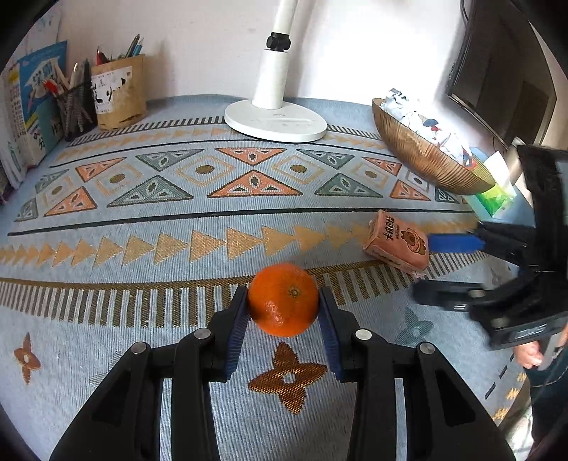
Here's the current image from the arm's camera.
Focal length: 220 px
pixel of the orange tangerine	(284, 300)
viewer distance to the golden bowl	22.9 centimetres
